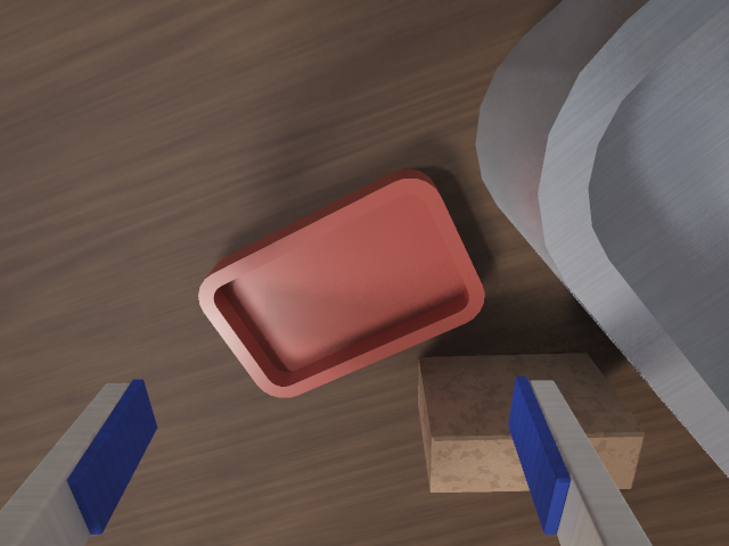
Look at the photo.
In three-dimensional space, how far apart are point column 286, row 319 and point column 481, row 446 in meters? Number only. 0.068
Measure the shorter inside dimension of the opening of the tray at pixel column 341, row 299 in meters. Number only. 0.039
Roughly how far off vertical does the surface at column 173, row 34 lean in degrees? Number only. 90
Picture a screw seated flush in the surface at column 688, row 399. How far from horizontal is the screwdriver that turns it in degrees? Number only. 90
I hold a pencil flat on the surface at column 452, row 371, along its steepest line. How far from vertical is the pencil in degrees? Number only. 0
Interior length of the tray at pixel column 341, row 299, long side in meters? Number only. 0.067
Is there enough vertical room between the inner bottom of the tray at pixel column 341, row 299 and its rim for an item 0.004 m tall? yes
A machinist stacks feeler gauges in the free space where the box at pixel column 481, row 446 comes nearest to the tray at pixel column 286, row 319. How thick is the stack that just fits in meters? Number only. 0.012
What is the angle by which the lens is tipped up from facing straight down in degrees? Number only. 24
